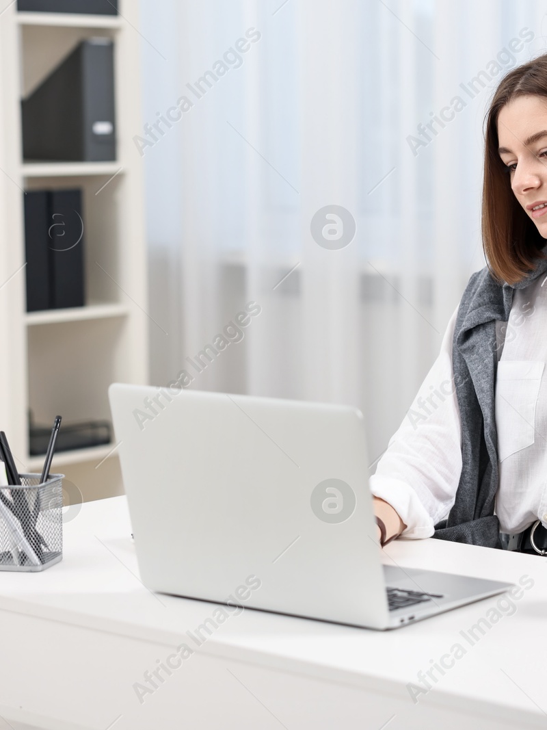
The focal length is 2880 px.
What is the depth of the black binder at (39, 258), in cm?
545.0
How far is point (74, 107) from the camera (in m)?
5.558
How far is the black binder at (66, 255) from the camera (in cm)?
557.6
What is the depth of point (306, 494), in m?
2.743
